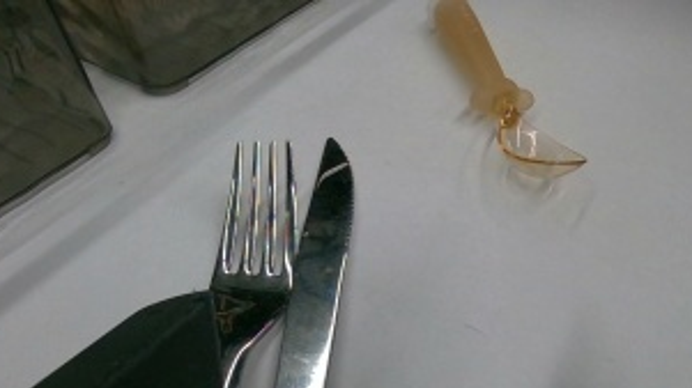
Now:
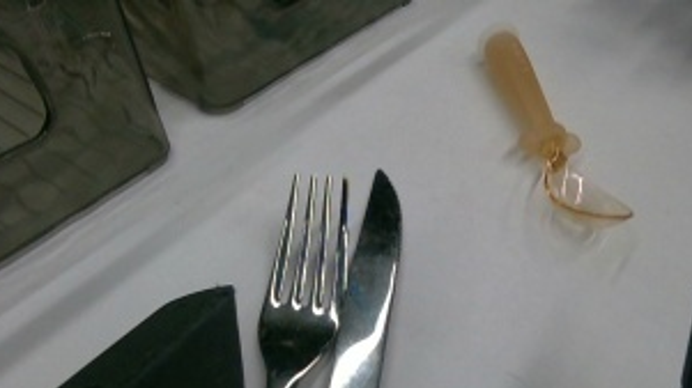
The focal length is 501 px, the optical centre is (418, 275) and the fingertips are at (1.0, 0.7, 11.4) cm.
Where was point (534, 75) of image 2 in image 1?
[484, 35]
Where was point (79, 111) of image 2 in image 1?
[5, 92]
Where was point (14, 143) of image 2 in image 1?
out of view
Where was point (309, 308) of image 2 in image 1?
[260, 274]
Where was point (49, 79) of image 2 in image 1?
out of view
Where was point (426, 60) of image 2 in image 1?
[376, 30]
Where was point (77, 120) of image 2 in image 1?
[3, 102]
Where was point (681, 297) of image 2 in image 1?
[645, 242]
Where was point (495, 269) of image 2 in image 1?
[451, 226]
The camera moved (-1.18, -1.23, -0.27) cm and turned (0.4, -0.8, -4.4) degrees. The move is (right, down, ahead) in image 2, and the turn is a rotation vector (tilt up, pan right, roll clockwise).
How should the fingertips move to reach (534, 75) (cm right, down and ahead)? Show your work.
Same point in image 1: (484, 35)
Lens distortion: small
Without the rotation = (484, 35) rotated by (-0.4, 0.8, 4.4) degrees = (509, 45)
Parallax in y = 45 - 75 = -30 px
Pixels from centre = 45 - 275 = -230 px
Depth = (focal length × move down - pixels from centre × move ahead) / parallax = (501 × (-1.23) - (-230) × (-0.27)) / (-30) = (-616.23 - 62.1) / (-30) = -678.33 / (-30) = 22.6 cm
Right of the camera = (x - centre x) × depth / focal length = (534 - 418) × 22.6 / 501 = 5.2 cm
Down from the camera = (y - centre y) × depth / focal length = (75 - 275) × 22.6 / 501 = -9.0 cm
From the fingertips = (right, down, depth) - fingertips = (5.2, -9.0, 22.6) - (1.0, 0.7, 11.4) = (4.2, -9.7, 11.2) cm
Would closing now pinch that exact spot? no
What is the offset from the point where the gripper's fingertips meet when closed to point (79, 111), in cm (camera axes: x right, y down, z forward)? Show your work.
Same point in image 1: (5, 92)
Lens distortion: small
Without the rotation = (5, 92) rotated by (-0.4, 0.8, 4.4) degrees = (33, 68)
Parallax in x = 33 - 79 = -46 px
Pixels from centre = 33 - 418 = -385 px
Depth = (focal length × move right - pixels from centre × move ahead) / parallax = (501 × (-1.18) - (-385) × (-0.27)) / (-46) = (-591.18 - 103.95) / (-46) = -695.13 / (-46) = 15.1 cm
Right of the camera ≈ -10.4 cm
Down from the camera ≈ -5.0 cm
From the fingertips = (right, down, depth) - fingertips = (-10.4, -5.0, 15.1) - (1.0, 0.7, 11.4) = (-11.4, -5.7, 3.7) cm
Would closing now pinch that exact spot? no
